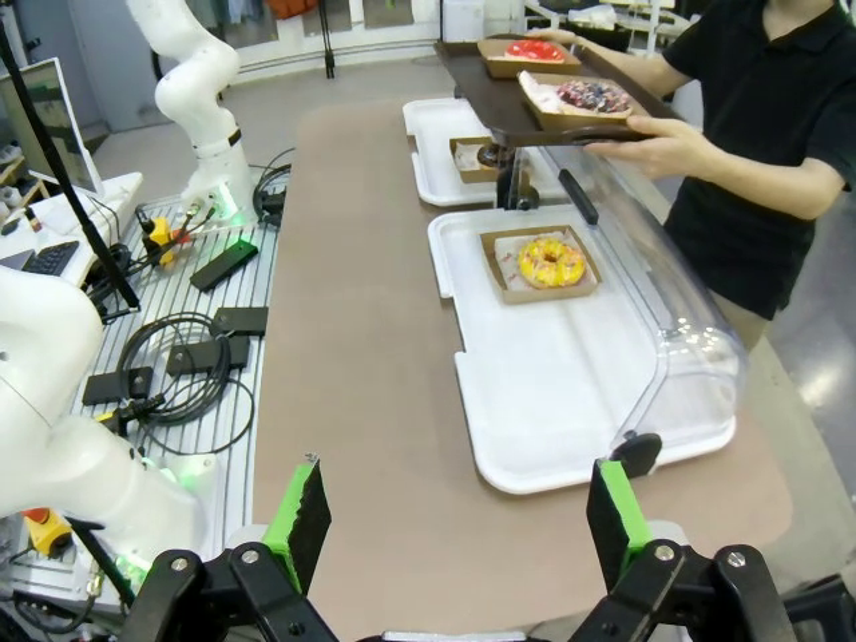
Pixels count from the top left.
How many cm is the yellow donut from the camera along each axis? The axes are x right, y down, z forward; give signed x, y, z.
(17.0, -9.3, 64.9)
